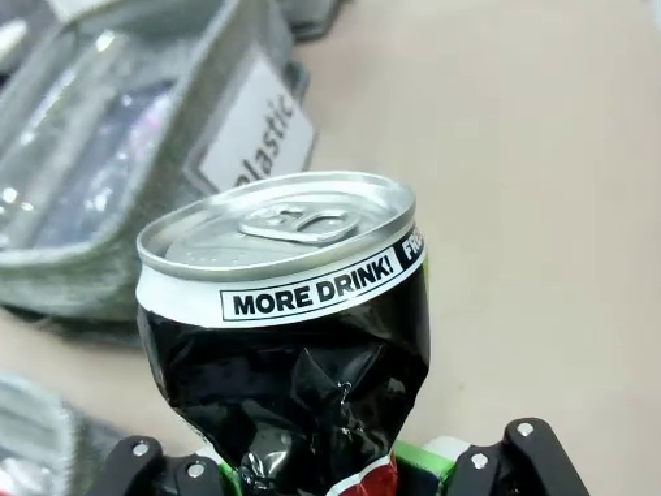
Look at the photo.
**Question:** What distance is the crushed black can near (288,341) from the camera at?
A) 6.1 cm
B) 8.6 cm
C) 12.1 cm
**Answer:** B

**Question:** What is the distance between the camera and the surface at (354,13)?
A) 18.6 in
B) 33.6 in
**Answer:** A

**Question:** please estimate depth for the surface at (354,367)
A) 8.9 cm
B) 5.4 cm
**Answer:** A

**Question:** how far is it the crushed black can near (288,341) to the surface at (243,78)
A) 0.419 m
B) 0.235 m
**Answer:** B

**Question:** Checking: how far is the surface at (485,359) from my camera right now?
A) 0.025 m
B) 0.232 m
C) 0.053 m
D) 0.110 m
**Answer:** B

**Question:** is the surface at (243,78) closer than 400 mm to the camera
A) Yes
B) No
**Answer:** A

